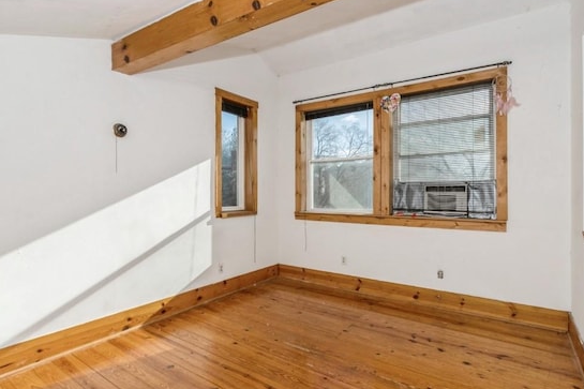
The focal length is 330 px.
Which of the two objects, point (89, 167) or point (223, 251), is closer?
point (89, 167)

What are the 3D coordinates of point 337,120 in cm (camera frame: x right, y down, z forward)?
(58, -95, 420)

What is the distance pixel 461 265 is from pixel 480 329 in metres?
0.62

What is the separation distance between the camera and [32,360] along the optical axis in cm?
231

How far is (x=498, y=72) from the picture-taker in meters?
3.03

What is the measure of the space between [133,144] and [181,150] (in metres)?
0.50

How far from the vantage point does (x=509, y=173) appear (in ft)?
9.88

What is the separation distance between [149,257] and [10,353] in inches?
43.8

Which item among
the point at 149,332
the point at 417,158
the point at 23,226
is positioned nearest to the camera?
the point at 23,226

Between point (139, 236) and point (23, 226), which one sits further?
point (139, 236)

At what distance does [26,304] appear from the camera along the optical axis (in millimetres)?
2286

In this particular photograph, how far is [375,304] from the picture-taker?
3.46 meters

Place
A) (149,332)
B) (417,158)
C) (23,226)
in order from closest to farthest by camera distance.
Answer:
(23,226) → (149,332) → (417,158)

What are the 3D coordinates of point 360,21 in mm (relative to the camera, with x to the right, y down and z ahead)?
(697, -1757, 3322)

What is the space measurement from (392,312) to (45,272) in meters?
2.97

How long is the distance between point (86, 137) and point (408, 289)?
3366mm

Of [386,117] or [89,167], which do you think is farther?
[386,117]

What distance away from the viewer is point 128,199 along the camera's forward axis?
2.86 m

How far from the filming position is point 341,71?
13.2ft

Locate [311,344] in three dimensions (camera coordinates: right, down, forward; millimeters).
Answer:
(149, 1164, 2559)

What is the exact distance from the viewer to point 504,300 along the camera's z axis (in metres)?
3.04

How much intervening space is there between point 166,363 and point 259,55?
11.7 feet

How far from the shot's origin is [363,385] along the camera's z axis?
80.0 inches
